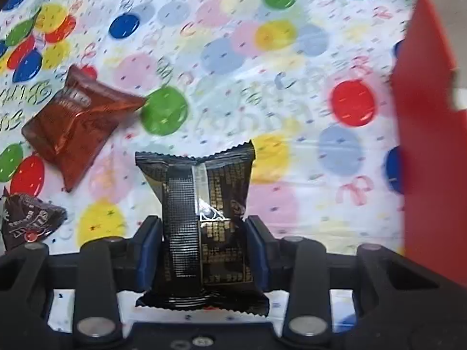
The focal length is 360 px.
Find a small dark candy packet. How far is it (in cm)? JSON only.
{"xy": [31, 222], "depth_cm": 25.5}
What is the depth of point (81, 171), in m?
0.289
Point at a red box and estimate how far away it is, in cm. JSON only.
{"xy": [438, 149], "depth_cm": 18.8}
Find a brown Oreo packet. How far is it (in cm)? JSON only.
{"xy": [81, 120], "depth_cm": 27.3}
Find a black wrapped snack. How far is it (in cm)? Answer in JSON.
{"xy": [207, 212], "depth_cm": 13.2}
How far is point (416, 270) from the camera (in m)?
0.074
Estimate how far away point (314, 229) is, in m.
0.245
